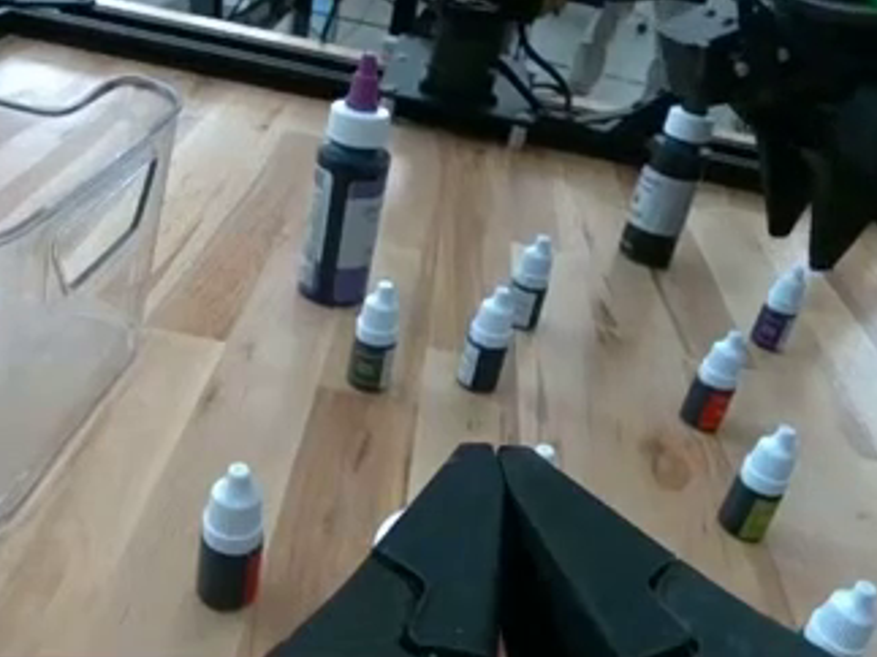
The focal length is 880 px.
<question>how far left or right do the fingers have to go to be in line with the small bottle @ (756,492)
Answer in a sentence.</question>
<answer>Lining my fingers up with the small bottle @ (756,492) takes a sideways move of 11.3 cm right.</answer>
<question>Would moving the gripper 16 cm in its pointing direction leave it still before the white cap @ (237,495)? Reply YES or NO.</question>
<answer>NO</answer>
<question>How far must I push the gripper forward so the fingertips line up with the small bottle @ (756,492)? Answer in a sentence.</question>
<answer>Measured along the approach axis, the fingertips are short of the small bottle @ (756,492) by 19.6 cm.</answer>
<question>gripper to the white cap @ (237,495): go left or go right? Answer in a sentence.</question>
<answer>Measured against the claw, the white cap @ (237,495) lies left.</answer>
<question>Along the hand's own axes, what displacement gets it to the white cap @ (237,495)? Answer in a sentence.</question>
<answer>Using the gripper's own axes, the move from the fingertips to the white cap @ (237,495) is 6.5 cm left, 7.1 cm down and 12.3 cm forward.</answer>
